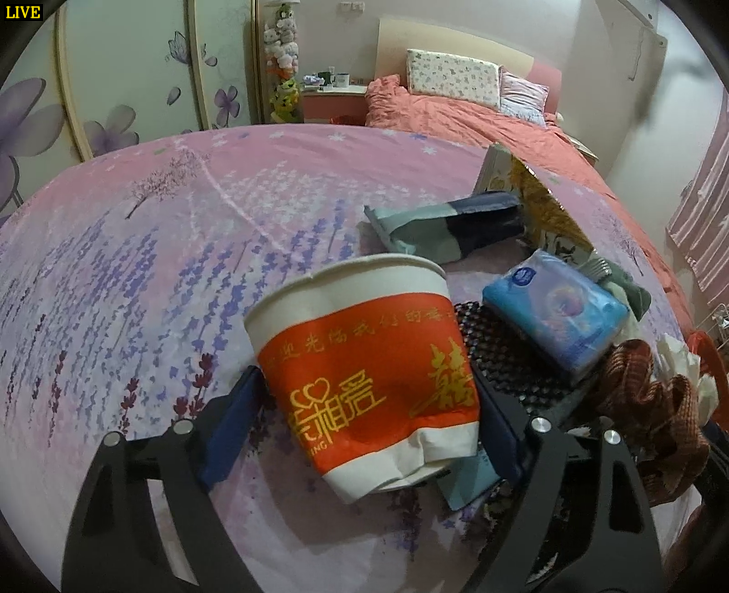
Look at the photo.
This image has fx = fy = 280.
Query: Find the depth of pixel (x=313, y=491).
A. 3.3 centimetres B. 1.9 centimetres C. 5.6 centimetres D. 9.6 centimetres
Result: D. 9.6 centimetres
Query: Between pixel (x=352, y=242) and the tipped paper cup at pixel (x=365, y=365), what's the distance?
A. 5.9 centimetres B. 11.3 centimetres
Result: B. 11.3 centimetres
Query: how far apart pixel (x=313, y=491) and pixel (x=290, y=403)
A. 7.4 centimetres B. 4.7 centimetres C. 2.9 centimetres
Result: B. 4.7 centimetres
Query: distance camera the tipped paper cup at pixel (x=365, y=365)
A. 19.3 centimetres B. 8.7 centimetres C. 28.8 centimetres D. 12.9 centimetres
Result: B. 8.7 centimetres
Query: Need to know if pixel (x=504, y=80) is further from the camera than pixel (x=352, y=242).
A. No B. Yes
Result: B. Yes
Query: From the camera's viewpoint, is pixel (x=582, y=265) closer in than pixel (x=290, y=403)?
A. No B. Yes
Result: A. No
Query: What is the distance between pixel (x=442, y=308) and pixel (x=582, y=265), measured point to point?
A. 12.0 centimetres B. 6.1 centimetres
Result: A. 12.0 centimetres
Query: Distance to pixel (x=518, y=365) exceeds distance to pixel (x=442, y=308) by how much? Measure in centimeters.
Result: 2.4 centimetres
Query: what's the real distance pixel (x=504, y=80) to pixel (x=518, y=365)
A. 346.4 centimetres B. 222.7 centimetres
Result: B. 222.7 centimetres
